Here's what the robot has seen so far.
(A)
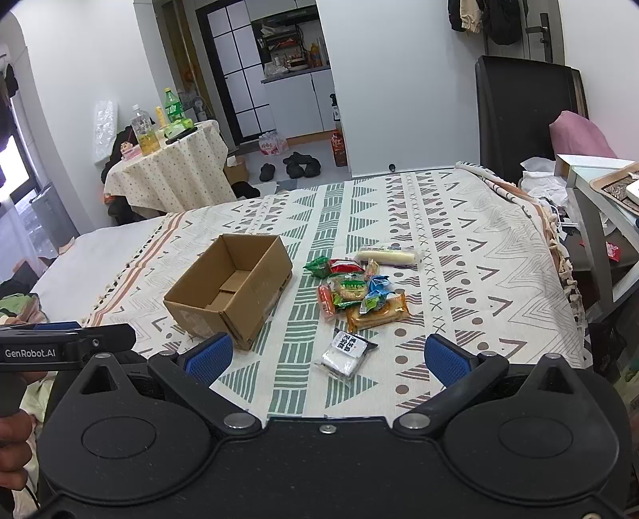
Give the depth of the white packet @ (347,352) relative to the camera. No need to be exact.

About 16 inches.

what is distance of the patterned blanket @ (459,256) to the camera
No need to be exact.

About 20 inches.

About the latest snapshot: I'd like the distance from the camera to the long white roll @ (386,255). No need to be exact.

About 21 inches.

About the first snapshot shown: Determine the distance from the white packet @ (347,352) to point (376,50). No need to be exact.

About 62 inches.

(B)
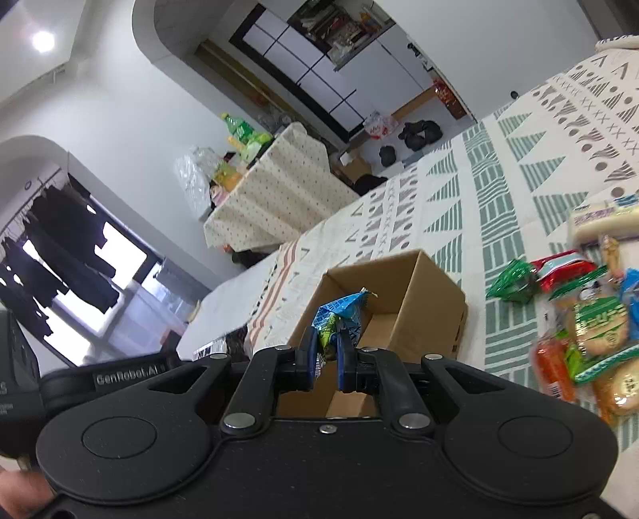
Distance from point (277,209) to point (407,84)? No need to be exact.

About 79 inches.

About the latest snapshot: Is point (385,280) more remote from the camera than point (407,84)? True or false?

False.

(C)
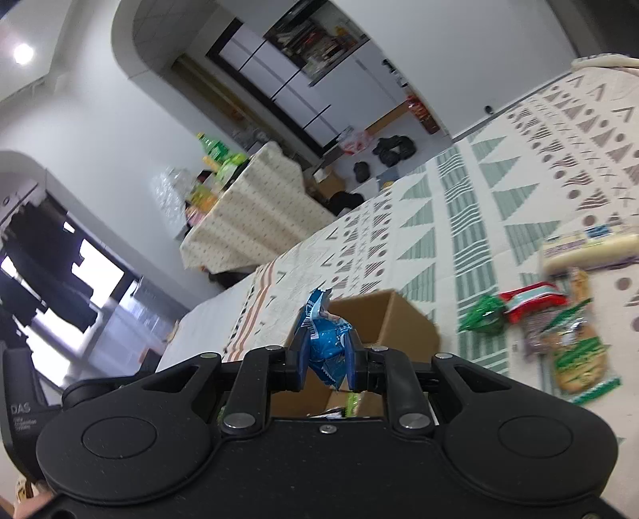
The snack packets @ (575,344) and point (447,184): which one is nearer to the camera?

The snack packets @ (575,344).

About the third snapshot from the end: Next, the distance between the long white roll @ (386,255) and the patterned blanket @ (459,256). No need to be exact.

About 5 inches.

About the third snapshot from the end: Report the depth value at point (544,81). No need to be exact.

About 23 inches.

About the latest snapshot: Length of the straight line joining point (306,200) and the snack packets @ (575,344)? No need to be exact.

About 38 inches.

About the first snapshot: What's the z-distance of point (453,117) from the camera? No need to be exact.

About 58 inches.

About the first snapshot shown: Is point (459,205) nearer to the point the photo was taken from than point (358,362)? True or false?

False.

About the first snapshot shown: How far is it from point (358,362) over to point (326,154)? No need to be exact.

About 89 inches.

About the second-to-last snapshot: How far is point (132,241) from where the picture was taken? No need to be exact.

About 101 inches.

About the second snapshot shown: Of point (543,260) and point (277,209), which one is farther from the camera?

Point (277,209).

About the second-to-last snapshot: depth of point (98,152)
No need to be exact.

About 53 inches.

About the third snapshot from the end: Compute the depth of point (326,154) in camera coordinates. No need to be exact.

About 94 inches.

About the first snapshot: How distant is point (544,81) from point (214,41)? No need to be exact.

About 133 inches.

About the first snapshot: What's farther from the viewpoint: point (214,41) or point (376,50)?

Point (214,41).

